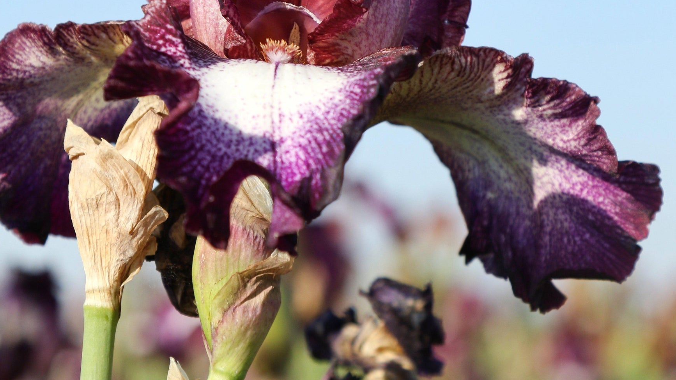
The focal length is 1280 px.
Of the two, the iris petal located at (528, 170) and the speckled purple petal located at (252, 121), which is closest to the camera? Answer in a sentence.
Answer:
Measured from the camera, the closer of the iris petal located at (528, 170) and the speckled purple petal located at (252, 121) is the speckled purple petal.
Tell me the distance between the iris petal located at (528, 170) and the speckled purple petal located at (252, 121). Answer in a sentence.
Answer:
The direct distance between the iris petal located at (528, 170) and the speckled purple petal located at (252, 121) works out to 0.076m.
